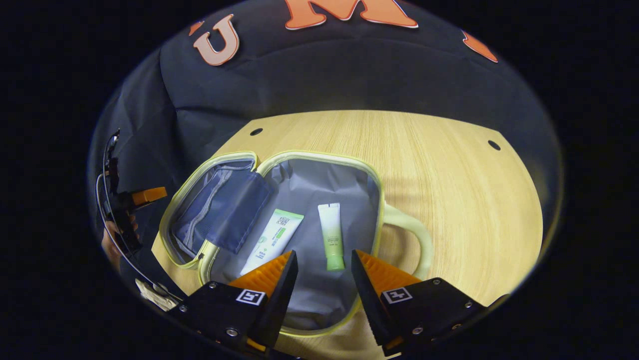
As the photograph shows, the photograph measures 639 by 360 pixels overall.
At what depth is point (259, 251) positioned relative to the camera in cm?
20.7

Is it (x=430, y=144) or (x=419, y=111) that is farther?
(x=419, y=111)

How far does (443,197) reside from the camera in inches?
9.01

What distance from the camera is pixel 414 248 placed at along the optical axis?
0.189 m

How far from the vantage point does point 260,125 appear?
563 millimetres

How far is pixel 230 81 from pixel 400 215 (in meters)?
0.709

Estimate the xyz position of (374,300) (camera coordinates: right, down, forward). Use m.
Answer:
(0.029, 0.071, 0.062)

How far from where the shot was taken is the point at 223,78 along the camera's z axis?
403 millimetres

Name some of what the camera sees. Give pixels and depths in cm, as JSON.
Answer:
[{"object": "smaller white-to-green tube", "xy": [331, 234], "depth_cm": 21.7}, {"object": "suitcase", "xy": [279, 200], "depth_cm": 28.0}]

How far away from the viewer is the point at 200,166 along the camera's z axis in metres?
0.312

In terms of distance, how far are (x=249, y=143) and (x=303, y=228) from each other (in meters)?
0.398

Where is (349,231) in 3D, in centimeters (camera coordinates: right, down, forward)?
(4.1, 7.9, 22.5)

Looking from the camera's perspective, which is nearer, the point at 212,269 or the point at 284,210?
the point at 212,269

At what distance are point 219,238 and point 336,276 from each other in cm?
16.8

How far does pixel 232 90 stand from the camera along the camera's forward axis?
1.523ft

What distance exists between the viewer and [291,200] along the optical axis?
28.1 centimetres

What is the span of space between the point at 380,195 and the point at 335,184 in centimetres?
10.2

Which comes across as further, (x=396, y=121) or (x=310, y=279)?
(x=396, y=121)
